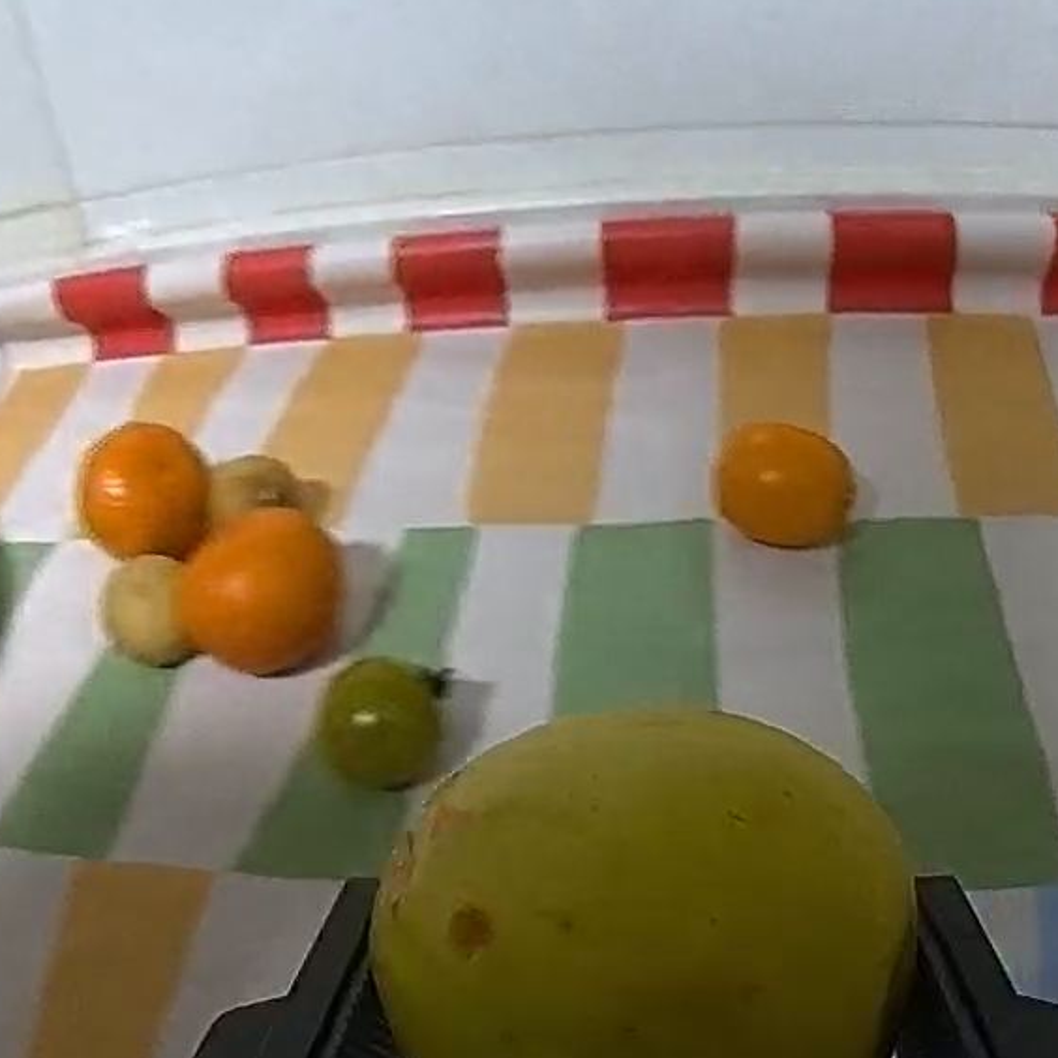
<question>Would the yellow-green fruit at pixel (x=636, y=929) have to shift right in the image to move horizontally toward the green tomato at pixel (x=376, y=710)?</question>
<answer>no</answer>
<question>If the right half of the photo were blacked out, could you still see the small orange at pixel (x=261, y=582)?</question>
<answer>yes</answer>
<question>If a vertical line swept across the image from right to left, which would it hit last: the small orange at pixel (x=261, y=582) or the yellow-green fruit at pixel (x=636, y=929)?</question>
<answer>the small orange</answer>
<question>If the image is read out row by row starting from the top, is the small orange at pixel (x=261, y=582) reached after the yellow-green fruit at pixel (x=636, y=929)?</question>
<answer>no</answer>
